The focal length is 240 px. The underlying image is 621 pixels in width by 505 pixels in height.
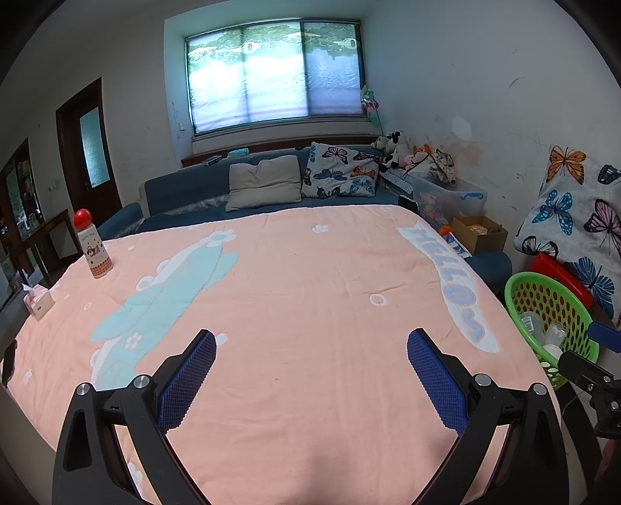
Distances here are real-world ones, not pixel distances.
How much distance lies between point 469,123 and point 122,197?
3.06 m

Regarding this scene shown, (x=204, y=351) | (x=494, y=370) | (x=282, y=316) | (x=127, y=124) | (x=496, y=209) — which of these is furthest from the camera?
(x=127, y=124)

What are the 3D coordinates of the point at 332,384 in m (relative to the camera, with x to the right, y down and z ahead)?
(0.025, 0.133, 0.241)

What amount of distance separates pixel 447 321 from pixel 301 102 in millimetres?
2796

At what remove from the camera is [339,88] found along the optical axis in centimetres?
222.4

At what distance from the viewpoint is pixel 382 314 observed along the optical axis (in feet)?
1.06

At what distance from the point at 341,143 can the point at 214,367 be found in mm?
2394

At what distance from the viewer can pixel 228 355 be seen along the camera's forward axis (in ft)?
0.93

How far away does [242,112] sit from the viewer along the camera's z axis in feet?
7.45

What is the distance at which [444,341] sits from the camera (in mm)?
267

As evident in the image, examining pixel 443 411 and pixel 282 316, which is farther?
pixel 282 316

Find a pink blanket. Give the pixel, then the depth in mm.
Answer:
(311, 311), 343 mm

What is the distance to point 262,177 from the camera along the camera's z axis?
1.80 metres

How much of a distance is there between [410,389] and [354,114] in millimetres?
2937

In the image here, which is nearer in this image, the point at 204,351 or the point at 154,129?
the point at 204,351

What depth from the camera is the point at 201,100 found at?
2097mm

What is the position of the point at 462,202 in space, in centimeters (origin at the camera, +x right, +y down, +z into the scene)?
(79.9, -32.4, 104.1)

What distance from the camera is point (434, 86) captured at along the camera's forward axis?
1158 mm
